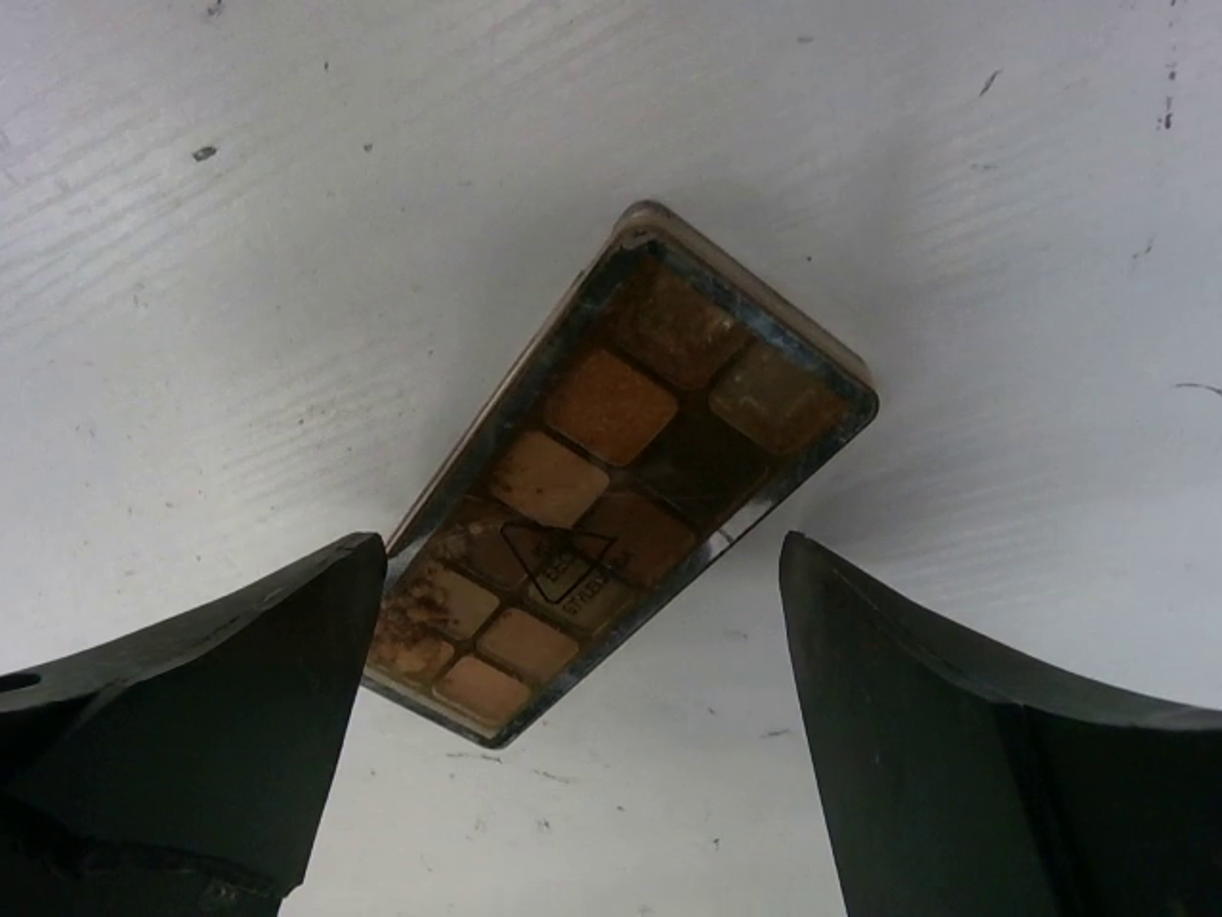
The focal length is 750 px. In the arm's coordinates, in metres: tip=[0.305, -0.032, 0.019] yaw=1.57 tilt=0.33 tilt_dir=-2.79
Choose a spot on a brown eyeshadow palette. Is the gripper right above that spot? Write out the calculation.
Brown eyeshadow palette: pixel (676, 396)
Where the gripper would land: (581, 546)
Error right in the image ≈ 0.017 m
Error up in the image ≈ 0.036 m
Image right, in the arm's axes = (cos(yaw), sin(yaw)) = (cos(1.57), sin(1.57)) = (0.001, 1.000)
Image up, in the arm's axes = (-sin(yaw), cos(yaw)) = (-1.000, 0.001)
Move = error right · image right + error up · image up = 0.017 · (0.001, 1.000) + 0.036 · (-1.000, 0.001) = (-0.036, 0.017) m
New position = tip + move = (0.305, -0.032) + (-0.036, 0.017) = (0.269, -0.015) m
Distance to move = √((-0.036)² + 0.017²) = 0.040 m
Lined up (within 0.02 m)? 0.040 ≥ 0.02, so no
